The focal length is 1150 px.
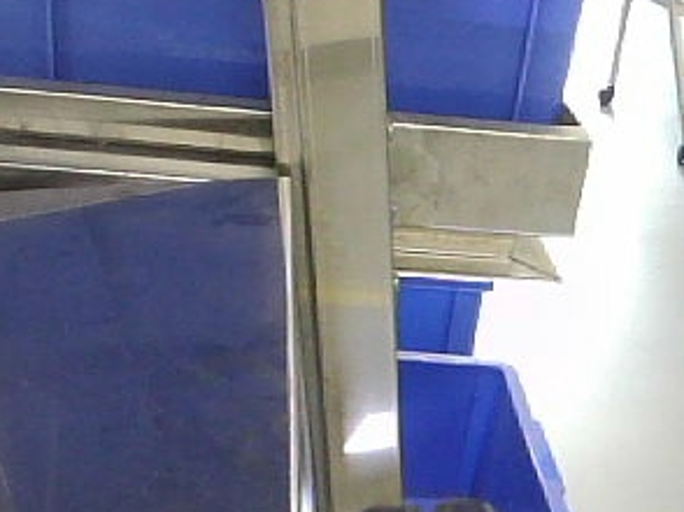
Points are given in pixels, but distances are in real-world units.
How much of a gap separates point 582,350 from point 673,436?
12.03 inches

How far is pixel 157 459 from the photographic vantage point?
1.335ft

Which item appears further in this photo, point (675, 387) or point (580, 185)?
point (675, 387)

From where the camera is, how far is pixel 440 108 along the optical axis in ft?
2.476

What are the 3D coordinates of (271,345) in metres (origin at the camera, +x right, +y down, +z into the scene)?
(-0.030, 0.038, 0.480)

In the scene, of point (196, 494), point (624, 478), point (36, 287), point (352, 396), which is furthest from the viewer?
point (624, 478)

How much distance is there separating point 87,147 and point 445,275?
0.251 m

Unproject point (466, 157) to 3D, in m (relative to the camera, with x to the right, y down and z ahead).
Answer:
(0.078, -0.062, 0.722)

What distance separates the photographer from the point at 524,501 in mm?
1120

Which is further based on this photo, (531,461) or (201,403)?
(531,461)

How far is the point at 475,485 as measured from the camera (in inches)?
50.67

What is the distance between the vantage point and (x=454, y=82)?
75.0 cm

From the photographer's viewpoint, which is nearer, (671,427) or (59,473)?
(59,473)

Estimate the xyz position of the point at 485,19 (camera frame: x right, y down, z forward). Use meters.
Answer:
(0.091, -0.150, 0.736)

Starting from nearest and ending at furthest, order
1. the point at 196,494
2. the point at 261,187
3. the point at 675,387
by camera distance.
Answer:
the point at 196,494, the point at 261,187, the point at 675,387

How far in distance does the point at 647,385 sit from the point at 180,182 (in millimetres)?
1419

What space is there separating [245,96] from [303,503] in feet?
1.324

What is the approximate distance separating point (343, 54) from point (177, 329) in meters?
0.208

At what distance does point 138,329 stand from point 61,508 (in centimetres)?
12.6

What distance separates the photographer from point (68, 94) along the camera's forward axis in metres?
0.692

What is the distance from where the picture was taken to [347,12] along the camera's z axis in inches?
24.55

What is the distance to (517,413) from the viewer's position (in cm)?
118.1

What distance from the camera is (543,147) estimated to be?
2.363ft
